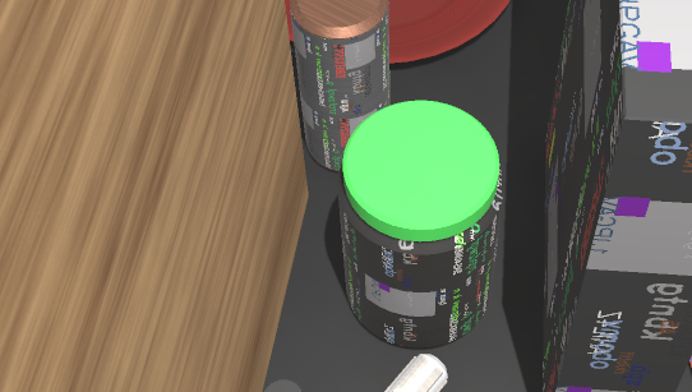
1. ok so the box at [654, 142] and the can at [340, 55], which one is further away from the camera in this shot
The can.
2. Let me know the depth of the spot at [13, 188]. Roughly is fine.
30 centimeters.
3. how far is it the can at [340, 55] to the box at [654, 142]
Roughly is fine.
27 centimeters.
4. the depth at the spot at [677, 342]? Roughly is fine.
53 centimeters.
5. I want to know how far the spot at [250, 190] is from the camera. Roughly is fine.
58 centimeters.
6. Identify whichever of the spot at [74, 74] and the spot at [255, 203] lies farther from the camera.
The spot at [255, 203].
